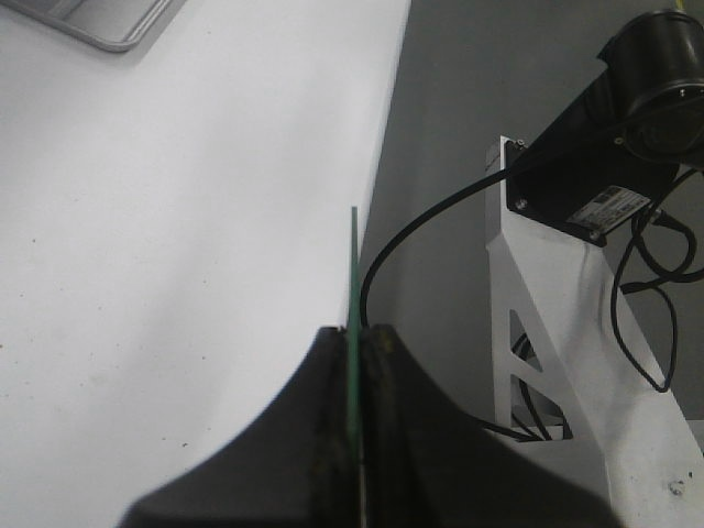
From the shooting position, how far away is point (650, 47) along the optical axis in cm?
33.1

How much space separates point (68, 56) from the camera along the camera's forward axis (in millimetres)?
346

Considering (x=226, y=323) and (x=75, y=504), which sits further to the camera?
(x=226, y=323)

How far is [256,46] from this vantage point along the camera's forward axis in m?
0.424

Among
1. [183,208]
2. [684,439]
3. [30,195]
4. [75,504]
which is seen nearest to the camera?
[75,504]

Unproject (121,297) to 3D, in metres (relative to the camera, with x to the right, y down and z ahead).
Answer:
(-0.116, 0.028, 0.273)

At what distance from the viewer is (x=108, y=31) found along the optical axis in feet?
1.207

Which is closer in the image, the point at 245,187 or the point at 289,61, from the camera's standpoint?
the point at 245,187

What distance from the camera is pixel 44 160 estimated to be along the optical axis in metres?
0.300

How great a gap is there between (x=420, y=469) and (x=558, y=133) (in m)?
0.398

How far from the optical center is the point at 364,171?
0.399m

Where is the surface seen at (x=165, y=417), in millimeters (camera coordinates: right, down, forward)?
(-86, 81, 251)

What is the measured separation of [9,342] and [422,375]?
8.76 inches

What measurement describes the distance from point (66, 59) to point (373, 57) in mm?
248

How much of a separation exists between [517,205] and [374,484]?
38.2 centimetres

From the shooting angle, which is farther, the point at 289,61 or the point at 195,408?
the point at 289,61

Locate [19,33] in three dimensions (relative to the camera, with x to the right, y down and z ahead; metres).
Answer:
(-0.207, -0.129, 0.339)

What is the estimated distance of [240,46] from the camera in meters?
0.415

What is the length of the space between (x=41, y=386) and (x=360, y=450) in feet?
0.631

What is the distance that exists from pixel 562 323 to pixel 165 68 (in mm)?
350

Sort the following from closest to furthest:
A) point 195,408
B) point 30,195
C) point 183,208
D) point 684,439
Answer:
1. point 195,408
2. point 30,195
3. point 183,208
4. point 684,439

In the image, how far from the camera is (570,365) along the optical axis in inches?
16.64

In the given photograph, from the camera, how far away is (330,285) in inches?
12.99
